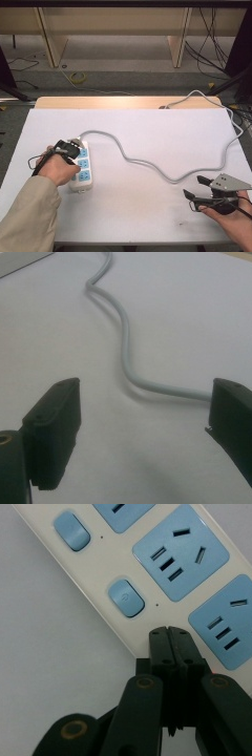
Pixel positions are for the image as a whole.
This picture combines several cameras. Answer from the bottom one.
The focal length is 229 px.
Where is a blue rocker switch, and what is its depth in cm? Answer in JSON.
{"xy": [126, 599], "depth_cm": 10.9}
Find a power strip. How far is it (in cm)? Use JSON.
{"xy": [100, 593], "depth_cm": 11.2}
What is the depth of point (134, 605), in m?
0.109
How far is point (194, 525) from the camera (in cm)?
10.5
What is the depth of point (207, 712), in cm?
6.8
